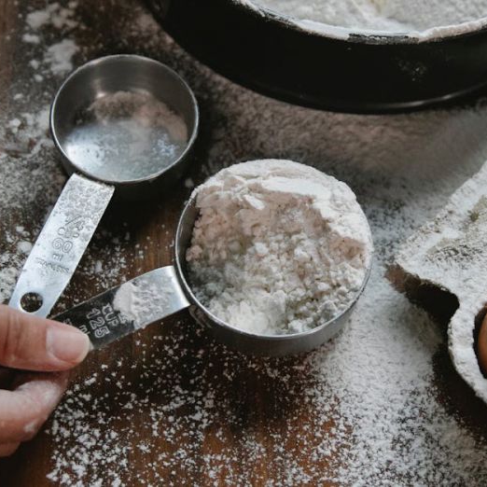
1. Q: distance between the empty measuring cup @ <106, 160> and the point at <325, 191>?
roughly 3.9 inches
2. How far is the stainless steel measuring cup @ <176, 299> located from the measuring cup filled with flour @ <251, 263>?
roughly 1.2 inches
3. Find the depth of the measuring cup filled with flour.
roughly 17.5 inches
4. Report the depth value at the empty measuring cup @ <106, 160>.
roughly 19.2 inches
